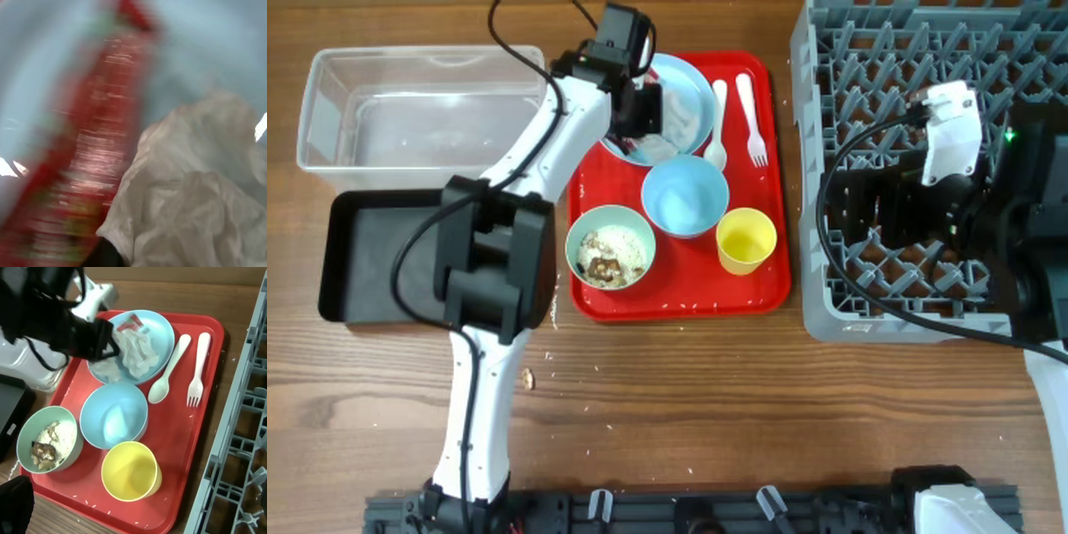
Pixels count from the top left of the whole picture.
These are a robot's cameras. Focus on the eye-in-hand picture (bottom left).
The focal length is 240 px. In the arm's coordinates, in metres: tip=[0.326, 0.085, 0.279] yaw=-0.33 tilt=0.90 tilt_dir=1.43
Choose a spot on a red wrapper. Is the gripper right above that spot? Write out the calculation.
Red wrapper: pixel (138, 321)
Going straight down, the gripper lands at: (194, 508)
Error right in the image ≈ -0.085 m
Error up in the image ≈ 0.353 m
Image right, in the arm's axes = (cos(yaw), sin(yaw)) = (cos(-0.33), sin(-0.33)) = (0.946, -0.324)
Image up, in the arm's axes = (-sin(yaw), cos(yaw)) = (0.324, 0.946)
Move = error right × image right + error up × image up = -0.085 × (0.946, -0.324) + 0.353 × (0.324, 0.946) = (0.034, 0.361) m
New position = tip + move = (0.326, 0.085) + (0.034, 0.361) = (0.360, 0.446) m
Length of the move = √(0.034² + 0.361²) = 0.363 m
Lined up (within 0.02 m)? 0.363 ≥ 0.02, so no
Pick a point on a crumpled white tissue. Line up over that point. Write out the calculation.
Crumpled white tissue: pixel (134, 351)
Going straight down, the gripper lands at: (194, 508)
Error right in the image ≈ -0.089 m
Error up in the image ≈ 0.273 m
Image right, in the arm's axes = (cos(yaw), sin(yaw)) = (cos(-0.33), sin(-0.33)) = (0.946, -0.324)
Image up, in the arm's axes = (-sin(yaw), cos(yaw)) = (0.324, 0.946)
Move = error right × image right + error up × image up = -0.089 × (0.946, -0.324) + 0.273 × (0.324, 0.946) = (0.004, 0.287) m
New position = tip + move = (0.326, 0.085) + (0.004, 0.287) = (0.330, 0.372) m
Length of the move = √(0.004² + 0.287²) = 0.287 m
Lined up already (within 0.02 m)? 0.287 ≥ 0.02, so no
